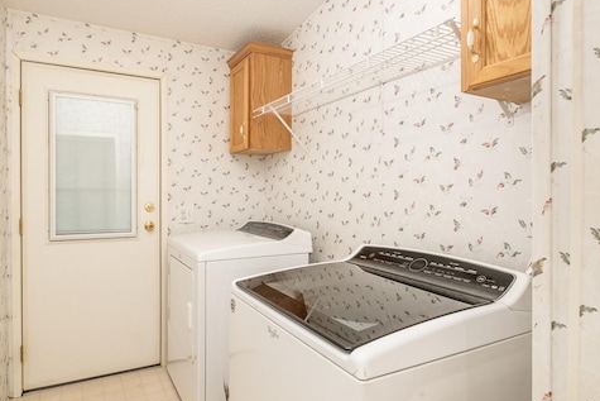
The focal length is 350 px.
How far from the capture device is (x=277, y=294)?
4.04 ft

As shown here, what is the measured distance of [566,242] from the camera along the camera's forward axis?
0.60 metres

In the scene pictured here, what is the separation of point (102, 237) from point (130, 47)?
138cm

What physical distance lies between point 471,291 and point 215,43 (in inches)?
96.7

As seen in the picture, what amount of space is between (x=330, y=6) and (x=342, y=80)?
0.54 metres

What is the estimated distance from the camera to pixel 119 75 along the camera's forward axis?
2452 millimetres

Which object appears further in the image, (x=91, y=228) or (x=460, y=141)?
(x=91, y=228)

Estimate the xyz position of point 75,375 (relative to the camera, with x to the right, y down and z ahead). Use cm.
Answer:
(-158, 122, 228)

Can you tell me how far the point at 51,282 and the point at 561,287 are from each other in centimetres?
268

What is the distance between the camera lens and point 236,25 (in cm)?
245

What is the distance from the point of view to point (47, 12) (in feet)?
7.06

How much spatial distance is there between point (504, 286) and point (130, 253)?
90.4 inches

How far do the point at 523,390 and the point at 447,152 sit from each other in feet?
2.84

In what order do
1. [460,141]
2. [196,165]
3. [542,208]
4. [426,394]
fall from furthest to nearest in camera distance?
[196,165]
[460,141]
[426,394]
[542,208]

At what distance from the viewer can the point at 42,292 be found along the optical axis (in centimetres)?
219

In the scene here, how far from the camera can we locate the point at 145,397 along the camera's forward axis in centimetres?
217

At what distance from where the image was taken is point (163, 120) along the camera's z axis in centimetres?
257

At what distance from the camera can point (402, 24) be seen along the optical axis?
1.71m

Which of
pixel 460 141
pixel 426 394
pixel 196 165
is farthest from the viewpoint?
pixel 196 165

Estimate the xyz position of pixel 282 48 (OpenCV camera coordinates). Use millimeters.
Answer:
(-140, -1071, 2543)

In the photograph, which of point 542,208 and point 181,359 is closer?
point 542,208

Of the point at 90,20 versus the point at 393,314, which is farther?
the point at 90,20

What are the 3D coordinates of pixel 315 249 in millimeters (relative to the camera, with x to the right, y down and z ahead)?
(87, 325, 2329)
